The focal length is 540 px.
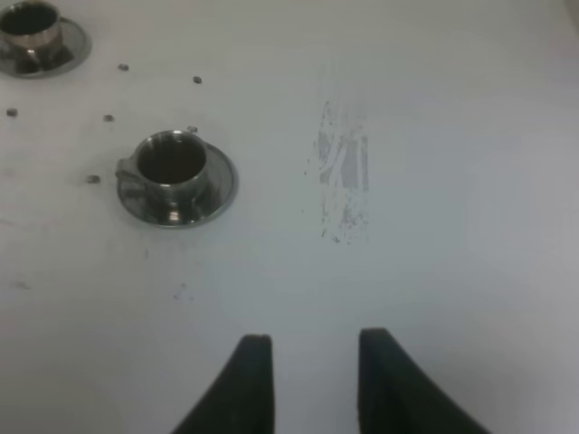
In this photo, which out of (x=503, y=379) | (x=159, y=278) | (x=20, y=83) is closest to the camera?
(x=503, y=379)

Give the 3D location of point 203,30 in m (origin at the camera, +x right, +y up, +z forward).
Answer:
(-0.091, 0.205, 0.592)

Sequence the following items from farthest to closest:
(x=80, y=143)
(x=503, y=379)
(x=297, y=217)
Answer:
(x=80, y=143) > (x=297, y=217) > (x=503, y=379)

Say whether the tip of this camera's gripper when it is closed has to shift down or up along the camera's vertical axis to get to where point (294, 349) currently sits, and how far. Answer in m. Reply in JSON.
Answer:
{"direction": "down", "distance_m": 0.059}

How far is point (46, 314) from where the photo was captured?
1.261ft

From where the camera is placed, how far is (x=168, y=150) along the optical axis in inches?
17.25

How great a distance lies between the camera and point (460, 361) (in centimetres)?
38.3

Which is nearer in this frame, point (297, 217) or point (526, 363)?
point (526, 363)

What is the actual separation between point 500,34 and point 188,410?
52.0 centimetres

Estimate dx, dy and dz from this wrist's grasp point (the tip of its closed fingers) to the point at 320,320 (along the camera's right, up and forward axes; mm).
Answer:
(19, -42, 275)

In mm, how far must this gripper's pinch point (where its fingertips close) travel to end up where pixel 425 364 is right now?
284

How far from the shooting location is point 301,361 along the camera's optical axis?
376 mm

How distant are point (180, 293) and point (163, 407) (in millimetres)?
83

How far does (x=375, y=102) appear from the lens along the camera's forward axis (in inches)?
21.23

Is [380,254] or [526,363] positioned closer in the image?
[526,363]

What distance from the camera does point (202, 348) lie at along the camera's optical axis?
1.236 feet

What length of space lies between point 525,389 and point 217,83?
14.95 inches

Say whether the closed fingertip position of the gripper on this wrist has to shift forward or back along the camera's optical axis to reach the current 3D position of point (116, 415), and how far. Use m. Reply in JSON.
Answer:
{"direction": "forward", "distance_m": 0.227}

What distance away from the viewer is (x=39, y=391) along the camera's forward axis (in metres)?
0.352

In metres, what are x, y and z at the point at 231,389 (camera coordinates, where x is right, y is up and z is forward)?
(-0.009, -0.028, 0.092)

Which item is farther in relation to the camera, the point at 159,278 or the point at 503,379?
the point at 159,278

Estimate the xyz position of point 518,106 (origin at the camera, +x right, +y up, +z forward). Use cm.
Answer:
(23.0, 11.4, 54.7)

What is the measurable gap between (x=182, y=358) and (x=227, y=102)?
0.852ft

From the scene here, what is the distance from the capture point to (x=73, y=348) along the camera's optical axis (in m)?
0.371

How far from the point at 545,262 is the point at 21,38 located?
1.629 ft

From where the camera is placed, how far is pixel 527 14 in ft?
2.117

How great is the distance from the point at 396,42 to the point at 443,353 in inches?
14.07
